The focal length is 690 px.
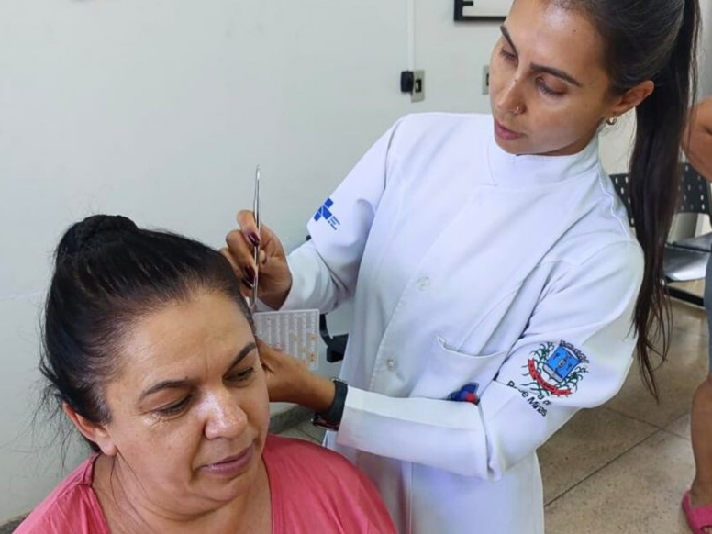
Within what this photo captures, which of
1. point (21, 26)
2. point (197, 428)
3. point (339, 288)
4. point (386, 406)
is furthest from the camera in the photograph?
point (21, 26)

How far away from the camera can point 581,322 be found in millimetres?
959

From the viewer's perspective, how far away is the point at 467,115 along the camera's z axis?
1.16 metres

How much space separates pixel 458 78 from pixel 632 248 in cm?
185

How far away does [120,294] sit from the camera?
2.81 ft

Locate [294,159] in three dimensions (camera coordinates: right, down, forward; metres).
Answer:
(-0.21, -0.36, 2.31)

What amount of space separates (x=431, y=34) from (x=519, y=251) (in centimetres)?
174

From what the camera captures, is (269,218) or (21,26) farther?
(269,218)

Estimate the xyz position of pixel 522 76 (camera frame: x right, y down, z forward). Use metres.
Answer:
(0.22, -0.25, 0.91)

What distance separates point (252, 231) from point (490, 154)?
0.39 metres

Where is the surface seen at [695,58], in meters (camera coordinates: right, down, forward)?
(0.51, -0.31, 1.03)

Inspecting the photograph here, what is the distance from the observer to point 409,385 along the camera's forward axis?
110 centimetres

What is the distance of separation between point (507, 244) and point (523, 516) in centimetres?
45

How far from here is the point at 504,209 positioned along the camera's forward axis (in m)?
1.04

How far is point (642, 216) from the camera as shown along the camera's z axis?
1.05 meters

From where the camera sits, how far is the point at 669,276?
2.93 m

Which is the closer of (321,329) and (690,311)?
(321,329)

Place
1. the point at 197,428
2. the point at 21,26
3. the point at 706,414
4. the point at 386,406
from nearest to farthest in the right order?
1. the point at 197,428
2. the point at 386,406
3. the point at 21,26
4. the point at 706,414

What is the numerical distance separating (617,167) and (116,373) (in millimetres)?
3285

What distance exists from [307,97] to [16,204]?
956 millimetres

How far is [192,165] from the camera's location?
6.77 ft

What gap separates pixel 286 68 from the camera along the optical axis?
2.18 meters
